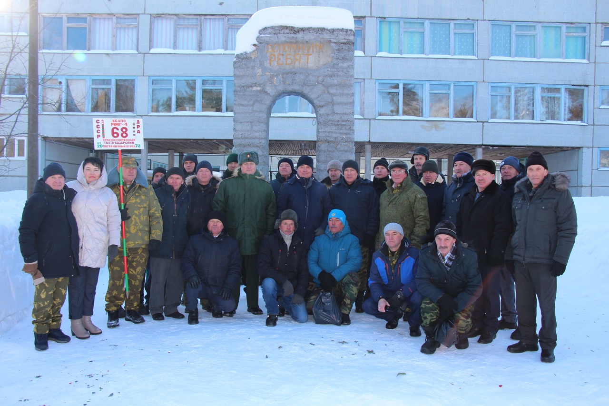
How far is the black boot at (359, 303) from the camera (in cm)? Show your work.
Endpoints: (359, 291), (359, 312)
True span ≈ 28.2 cm
Span in pixels = 312 - 291 = 21 px
Focal length ≈ 420 px
Distance = focal length · true span / span in pixels = 420 · 28.2 / 21 = 564.0 cm
